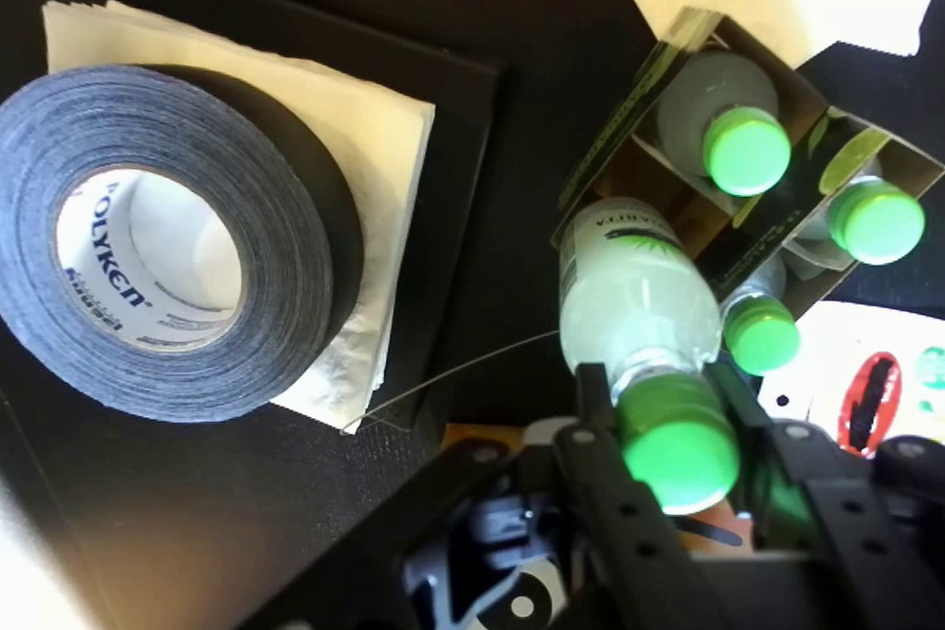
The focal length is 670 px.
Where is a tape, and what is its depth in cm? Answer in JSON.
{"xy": [128, 152], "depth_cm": 26.6}
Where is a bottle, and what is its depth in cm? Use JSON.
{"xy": [720, 133], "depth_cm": 21.4}
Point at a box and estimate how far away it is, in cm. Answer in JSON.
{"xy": [733, 229], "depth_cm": 24.8}
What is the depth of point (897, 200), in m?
0.220
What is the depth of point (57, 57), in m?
0.293
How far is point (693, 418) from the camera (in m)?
0.143
